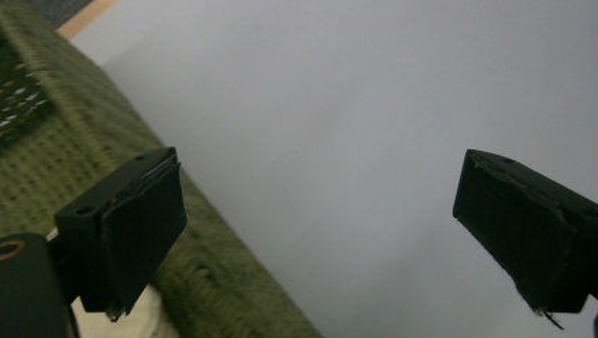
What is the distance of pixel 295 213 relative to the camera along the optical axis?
0.241 metres

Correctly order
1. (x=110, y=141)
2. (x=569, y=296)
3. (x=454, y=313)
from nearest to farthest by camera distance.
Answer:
1. (x=569, y=296)
2. (x=110, y=141)
3. (x=454, y=313)

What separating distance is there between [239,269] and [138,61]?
0.222 m

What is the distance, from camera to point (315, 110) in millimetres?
260

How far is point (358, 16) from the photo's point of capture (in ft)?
0.910

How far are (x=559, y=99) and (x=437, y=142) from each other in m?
0.106

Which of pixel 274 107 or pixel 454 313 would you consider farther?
pixel 274 107

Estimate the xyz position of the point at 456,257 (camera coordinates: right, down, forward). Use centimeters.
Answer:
(11.7, 6.6, 22.5)

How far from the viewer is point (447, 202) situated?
234 mm

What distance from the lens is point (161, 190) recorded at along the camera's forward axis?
0.269ft

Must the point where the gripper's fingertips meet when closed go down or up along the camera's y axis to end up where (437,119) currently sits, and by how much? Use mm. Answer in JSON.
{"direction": "up", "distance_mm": 47}

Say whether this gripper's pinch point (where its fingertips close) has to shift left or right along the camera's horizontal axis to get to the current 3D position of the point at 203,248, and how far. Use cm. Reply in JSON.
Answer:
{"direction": "left", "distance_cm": 5.8}

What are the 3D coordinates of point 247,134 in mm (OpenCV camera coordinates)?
(-42, -29, 259)

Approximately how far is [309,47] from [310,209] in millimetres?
145

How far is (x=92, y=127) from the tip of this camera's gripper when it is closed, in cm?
11.7

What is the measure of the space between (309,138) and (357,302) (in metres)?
0.131

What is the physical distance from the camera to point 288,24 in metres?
0.281

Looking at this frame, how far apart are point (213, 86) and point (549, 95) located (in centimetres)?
28.2

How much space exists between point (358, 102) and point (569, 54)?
0.590 feet

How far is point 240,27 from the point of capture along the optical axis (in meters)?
0.284

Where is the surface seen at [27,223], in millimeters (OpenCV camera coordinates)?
(-223, 45, 250)

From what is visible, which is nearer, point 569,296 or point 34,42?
point 569,296

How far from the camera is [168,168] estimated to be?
8.6 centimetres

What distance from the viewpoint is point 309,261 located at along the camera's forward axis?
0.232 metres

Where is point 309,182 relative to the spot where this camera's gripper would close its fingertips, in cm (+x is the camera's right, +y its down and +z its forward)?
(-0.1, 0.5, 13.4)

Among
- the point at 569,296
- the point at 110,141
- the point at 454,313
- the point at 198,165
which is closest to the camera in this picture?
the point at 569,296
